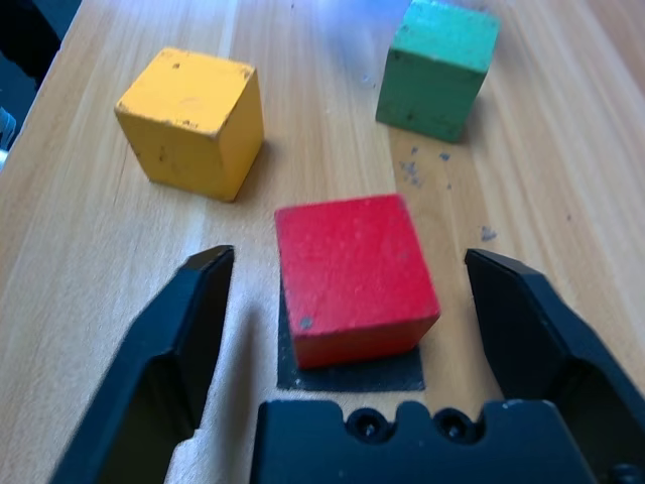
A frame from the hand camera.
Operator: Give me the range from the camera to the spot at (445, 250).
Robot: 16.1 cm
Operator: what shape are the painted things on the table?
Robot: Cubes
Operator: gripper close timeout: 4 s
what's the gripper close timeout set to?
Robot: The gripper close timeout is 4 s.
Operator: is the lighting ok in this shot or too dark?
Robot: Bright enough, some glare
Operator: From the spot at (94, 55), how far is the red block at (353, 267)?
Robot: 19.8 cm
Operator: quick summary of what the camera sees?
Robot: A black gripper is open around a red cube on a dark square patch, with a yellow cube and a green cube further back on a wooden table.
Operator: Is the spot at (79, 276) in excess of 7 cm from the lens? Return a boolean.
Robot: true
